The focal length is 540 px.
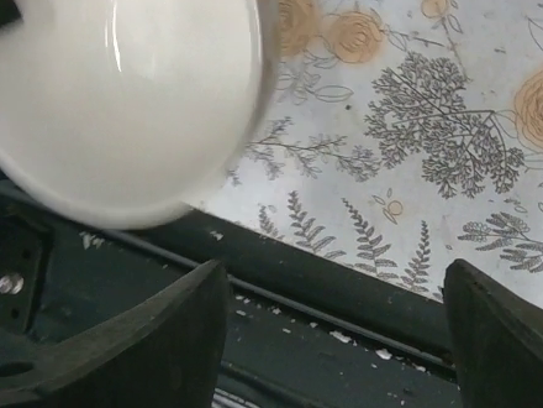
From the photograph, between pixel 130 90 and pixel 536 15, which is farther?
pixel 536 15

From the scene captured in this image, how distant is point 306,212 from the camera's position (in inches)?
11.34

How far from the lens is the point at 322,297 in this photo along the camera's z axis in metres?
0.291

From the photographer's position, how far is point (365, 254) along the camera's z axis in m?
0.277

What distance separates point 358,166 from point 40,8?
0.157 metres

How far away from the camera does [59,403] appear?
2.56 inches

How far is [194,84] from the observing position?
17.1cm

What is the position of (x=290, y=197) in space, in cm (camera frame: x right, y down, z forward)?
(1.1, -0.4, 29.1)

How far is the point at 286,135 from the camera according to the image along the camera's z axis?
0.289 metres

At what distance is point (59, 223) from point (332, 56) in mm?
201

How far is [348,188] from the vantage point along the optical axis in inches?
10.95

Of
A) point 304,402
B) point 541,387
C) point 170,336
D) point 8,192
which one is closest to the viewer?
point 541,387

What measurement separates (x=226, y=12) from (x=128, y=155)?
60 millimetres

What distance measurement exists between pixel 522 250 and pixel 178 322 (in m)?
0.197

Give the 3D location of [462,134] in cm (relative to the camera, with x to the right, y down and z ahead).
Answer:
(9.4, -3.4, 25.4)

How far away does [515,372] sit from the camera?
8.6 cm

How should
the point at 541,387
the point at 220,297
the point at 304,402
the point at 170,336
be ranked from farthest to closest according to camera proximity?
the point at 304,402, the point at 220,297, the point at 170,336, the point at 541,387

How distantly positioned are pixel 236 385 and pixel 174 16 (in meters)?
0.215

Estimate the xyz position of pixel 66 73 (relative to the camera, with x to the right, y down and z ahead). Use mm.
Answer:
(-70, -45, 194)

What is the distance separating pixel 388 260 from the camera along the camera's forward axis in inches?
10.73

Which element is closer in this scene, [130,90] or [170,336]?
[170,336]

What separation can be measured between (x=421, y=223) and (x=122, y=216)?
15.0cm

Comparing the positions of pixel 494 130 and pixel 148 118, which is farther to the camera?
pixel 494 130
